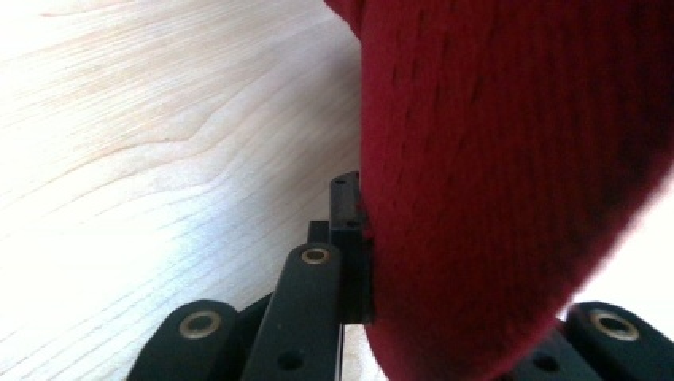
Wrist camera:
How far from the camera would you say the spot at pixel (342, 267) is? 7.4 cm
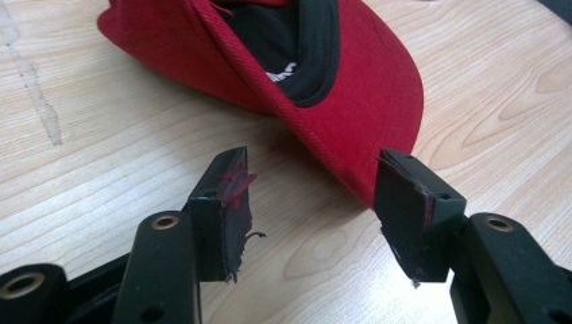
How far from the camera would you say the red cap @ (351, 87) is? 20.1 cm
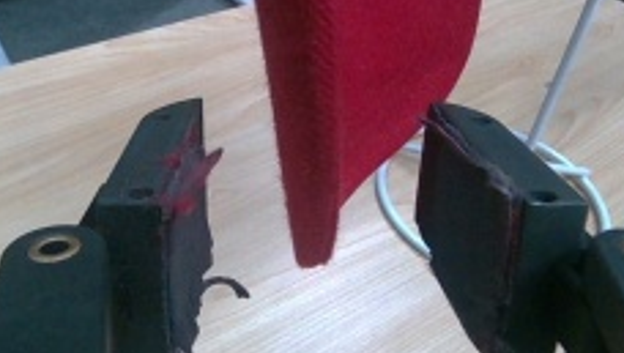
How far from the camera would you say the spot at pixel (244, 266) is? 30.8 cm
